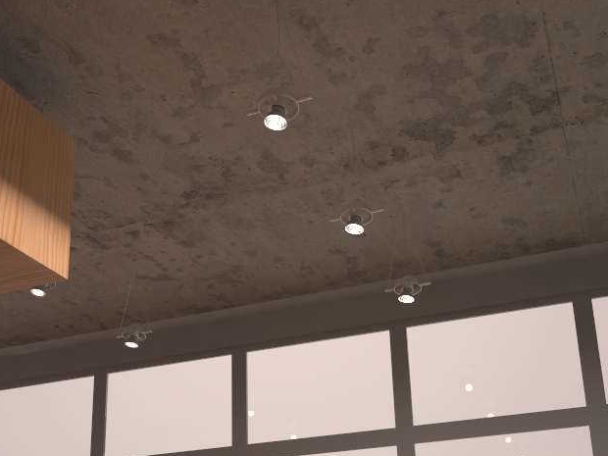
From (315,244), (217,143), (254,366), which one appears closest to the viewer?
(217,143)

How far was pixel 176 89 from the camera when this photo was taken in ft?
11.4

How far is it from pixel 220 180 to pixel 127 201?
19.4 inches

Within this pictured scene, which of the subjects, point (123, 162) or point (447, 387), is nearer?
point (123, 162)

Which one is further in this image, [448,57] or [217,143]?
[217,143]

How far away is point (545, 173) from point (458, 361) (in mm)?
1228

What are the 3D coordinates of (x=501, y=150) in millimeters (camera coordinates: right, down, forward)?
(871, -333, 3954)

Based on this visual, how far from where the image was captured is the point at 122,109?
357cm

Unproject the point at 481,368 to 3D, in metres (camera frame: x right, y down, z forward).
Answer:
(0.98, 0.77, 4.76)

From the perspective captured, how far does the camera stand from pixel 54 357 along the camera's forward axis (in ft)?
19.1

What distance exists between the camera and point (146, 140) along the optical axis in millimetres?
3778

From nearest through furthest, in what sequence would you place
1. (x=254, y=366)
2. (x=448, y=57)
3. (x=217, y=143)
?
(x=448, y=57) → (x=217, y=143) → (x=254, y=366)

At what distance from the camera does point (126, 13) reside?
3.08 m

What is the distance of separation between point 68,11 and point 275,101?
2.65 feet

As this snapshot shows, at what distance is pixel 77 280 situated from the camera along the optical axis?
506 cm

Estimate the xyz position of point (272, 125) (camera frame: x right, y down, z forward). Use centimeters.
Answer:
(-10, -33, 287)

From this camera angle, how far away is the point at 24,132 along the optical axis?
10.1 feet

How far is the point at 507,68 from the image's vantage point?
343cm

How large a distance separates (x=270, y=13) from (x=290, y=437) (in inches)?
107

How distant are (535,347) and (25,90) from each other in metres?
2.91

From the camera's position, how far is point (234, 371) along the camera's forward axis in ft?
17.4

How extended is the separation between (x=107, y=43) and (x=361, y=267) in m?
2.26

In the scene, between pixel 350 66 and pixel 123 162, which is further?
pixel 123 162
